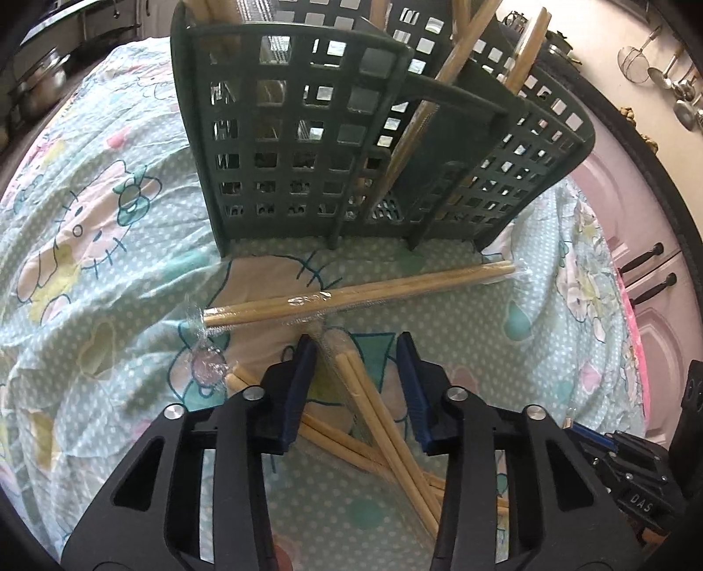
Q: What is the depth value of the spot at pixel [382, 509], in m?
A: 0.091 m.
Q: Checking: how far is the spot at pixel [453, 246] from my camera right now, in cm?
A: Somewhere near 16.7 cm.
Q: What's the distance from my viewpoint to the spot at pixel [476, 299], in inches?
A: About 6.0 in.
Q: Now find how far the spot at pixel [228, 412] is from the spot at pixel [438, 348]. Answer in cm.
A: They're about 10.5 cm apart.
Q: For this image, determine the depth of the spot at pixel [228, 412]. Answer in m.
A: Its depth is about 0.068 m.
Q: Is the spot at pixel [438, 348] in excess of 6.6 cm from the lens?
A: Yes.
